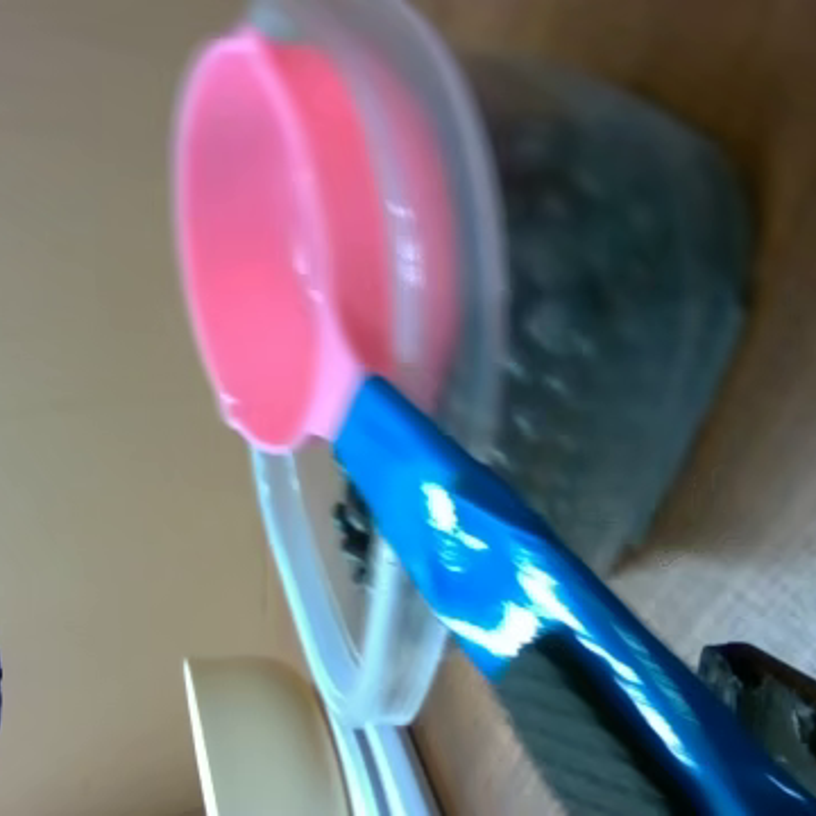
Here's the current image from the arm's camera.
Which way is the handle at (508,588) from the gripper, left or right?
right
